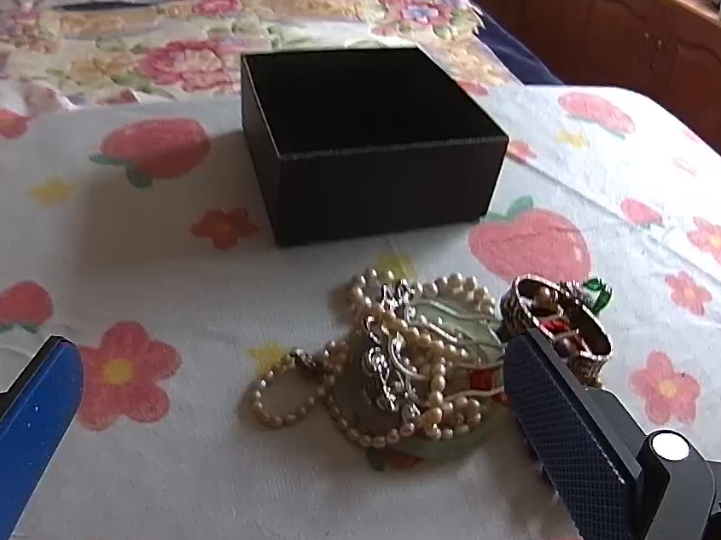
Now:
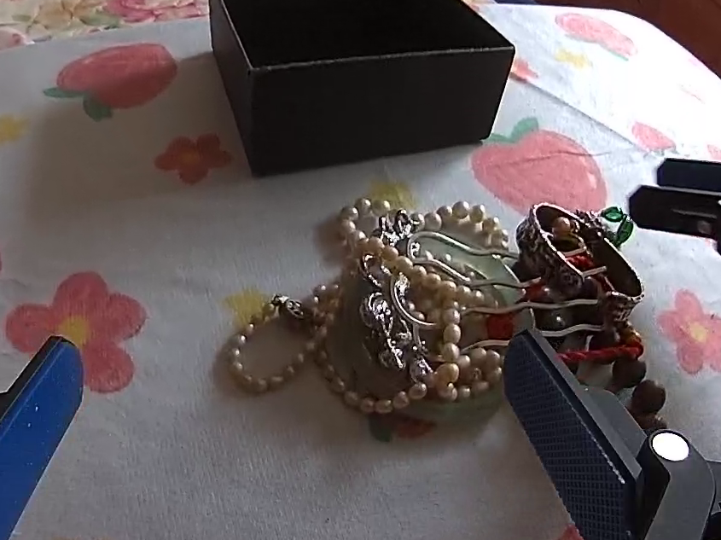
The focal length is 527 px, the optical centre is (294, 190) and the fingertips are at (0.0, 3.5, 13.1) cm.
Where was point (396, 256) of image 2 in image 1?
[394, 319]
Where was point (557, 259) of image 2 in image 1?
[532, 325]
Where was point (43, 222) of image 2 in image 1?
[90, 276]
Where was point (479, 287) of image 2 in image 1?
[466, 346]
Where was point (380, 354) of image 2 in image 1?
[377, 399]
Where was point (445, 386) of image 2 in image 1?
[431, 427]
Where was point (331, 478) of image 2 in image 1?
[332, 499]
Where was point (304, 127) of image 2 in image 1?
[321, 207]
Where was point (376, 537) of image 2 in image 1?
out of view
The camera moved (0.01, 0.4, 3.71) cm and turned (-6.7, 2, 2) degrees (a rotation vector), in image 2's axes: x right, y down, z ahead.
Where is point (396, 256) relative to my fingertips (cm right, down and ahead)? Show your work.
Match in image 1: (394, 319)
Lens distortion: too large to triangulate
Depth ≈ 17.2 cm
Right of the camera = (x − centre x) × depth ÷ focal length = (396 − 294) × 17.2 ÷ 527 = 3.3 cm
Down from the camera = (y − centre y) × depth ÷ focal length = (256 − 190) × 17.2 ÷ 527 = 2.2 cm
From the fingertips = (right, down, depth) − fingertips = (3.3, 2.2, 17.2) − (0.0, 3.5, 13.1) = (3.3, -1.3, 4.1) cm
Between the fingers? no
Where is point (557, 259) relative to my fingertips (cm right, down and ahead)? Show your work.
Match in image 1: (532, 325)
Lens distortion: significant, but it mostly cancels in the depth
Corrected for the turn = (532, 325) rotated by (6.7, -2, -2) degrees = (509, 252)
Disparity in x = 509 − 557 = -48 px
Pixels from centre = 509 − 294 = 215 px
Depth = (focal length × move right − pixels from centre × move ahead) ÷ disparity = (527 × 0.01 − 215 × 3.71) ÷ (-48) = (5.27 − 797.65) ÷ (-48) = -792.38 ÷ (-48) = 16.5 cm
Right of the camera ≈ 9.1 cm
Down from the camera ≈ 2.4 cm
From the fingertips = (right, down, depth) − fingertips = (9.1, 2.4, 16.5) − (0.0, 3.5, 13.1) = (9.1, -1.1, 3.4) cm
Between the fingers? no
